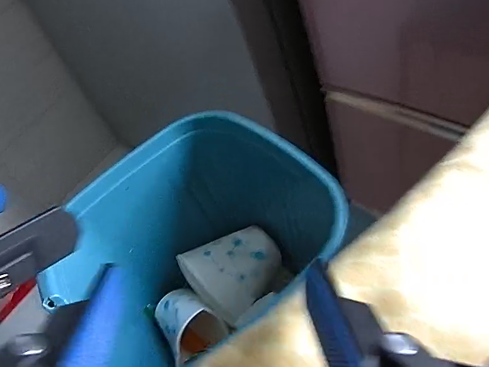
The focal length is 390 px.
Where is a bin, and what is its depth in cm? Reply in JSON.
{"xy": [212, 175], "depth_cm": 35.4}
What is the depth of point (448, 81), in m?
0.45
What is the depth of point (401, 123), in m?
0.58
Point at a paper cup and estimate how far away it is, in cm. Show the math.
Position in the image: (230, 272)
Endpoints: (210, 243), (262, 295)
Size in the image = √((262 - 210)² + (295 - 243)²) = 74 px
True size ≈ 7.0 cm
Distance = focal length · true size / size in the image = 390 · 7.0 / 74 = 36.9 cm
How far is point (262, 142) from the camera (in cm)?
28.0
